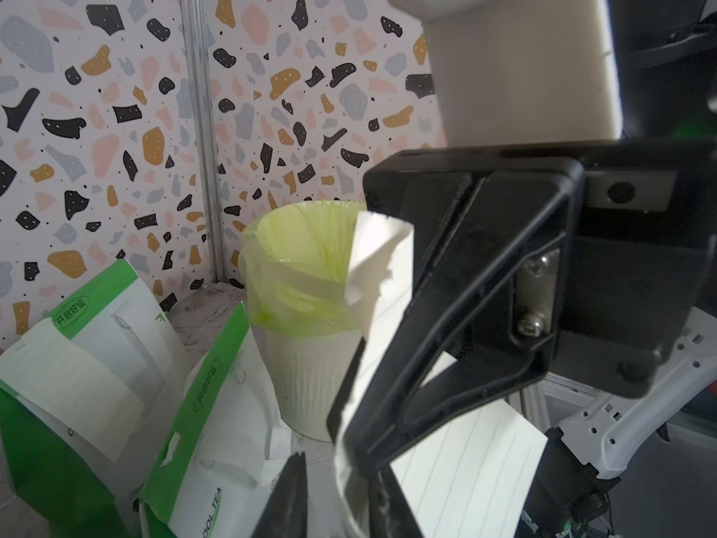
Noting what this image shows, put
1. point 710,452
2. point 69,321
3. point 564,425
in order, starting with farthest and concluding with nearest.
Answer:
1. point 710,452
2. point 564,425
3. point 69,321

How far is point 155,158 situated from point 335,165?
0.35 meters

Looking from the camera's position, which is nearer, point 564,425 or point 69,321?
point 69,321

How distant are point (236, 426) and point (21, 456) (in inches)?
8.54

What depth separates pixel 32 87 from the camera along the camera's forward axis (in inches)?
16.81

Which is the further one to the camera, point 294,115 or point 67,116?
point 294,115

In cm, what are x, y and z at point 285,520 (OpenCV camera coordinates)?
(-1.6, 5.0, 6.7)

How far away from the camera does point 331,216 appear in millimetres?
577

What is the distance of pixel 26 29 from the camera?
410 mm

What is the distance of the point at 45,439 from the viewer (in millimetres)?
289

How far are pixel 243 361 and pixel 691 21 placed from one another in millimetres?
355

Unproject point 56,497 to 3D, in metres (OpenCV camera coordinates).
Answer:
(-0.315, 0.223, 0.317)

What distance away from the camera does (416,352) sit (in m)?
0.09

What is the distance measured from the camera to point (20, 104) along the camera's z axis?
418 mm

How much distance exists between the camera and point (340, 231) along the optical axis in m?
0.59

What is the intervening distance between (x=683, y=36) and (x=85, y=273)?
723 millimetres

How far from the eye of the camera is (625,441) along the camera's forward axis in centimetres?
38.9
